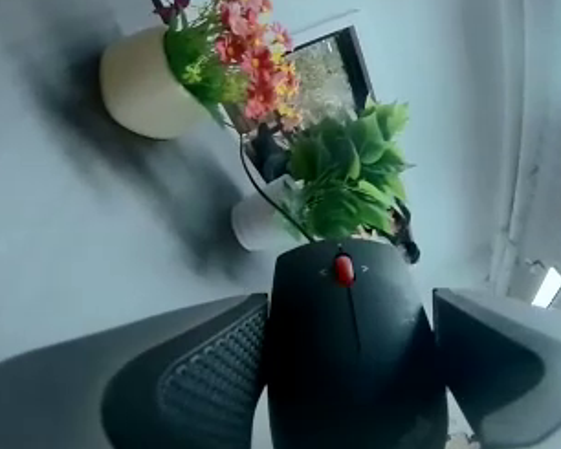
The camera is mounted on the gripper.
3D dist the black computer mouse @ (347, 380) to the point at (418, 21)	8.1ft
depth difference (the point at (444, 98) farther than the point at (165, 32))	6.1ft
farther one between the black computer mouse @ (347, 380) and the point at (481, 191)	the point at (481, 191)
